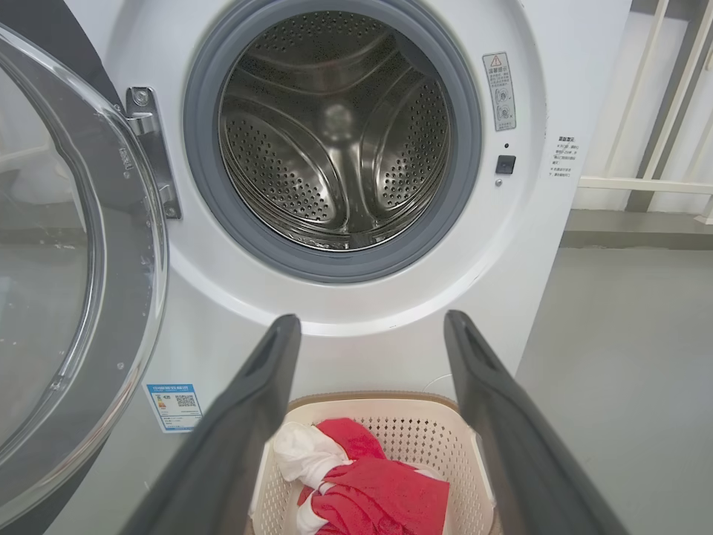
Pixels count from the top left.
**Question:** Which is the closer of the two, the surface at column 411, row 366 or the surface at column 156, row 122?
**Answer:** The surface at column 156, row 122.

**Question:** Need the farther of the surface at column 535, row 265 and the surface at column 143, row 258 from the camera.
**Answer:** The surface at column 535, row 265.

**Question:** How much distance separates the camera from the surface at column 637, row 235?
**Answer:** 137.5 cm.

